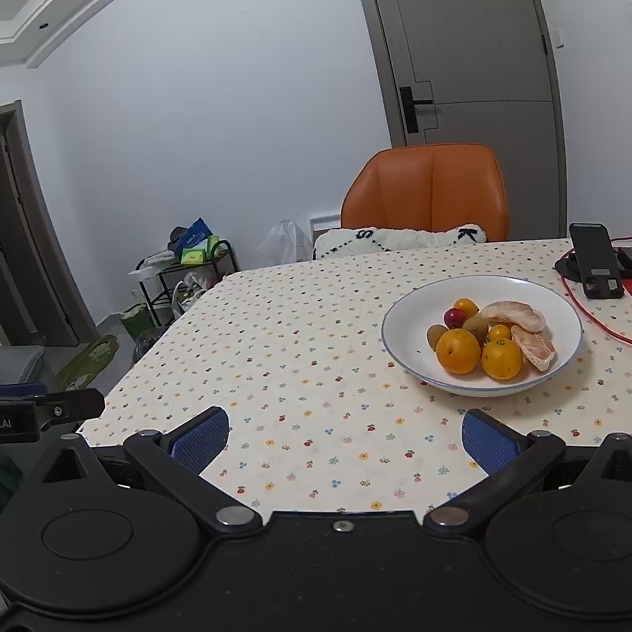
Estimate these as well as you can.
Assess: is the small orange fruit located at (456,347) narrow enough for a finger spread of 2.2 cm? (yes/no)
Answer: no
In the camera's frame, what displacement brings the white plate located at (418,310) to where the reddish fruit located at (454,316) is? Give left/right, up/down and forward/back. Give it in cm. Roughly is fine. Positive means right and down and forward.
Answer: [4, 1, -2]
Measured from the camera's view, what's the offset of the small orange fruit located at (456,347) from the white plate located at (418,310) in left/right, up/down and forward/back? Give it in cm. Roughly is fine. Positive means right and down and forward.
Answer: [1, 4, -10]
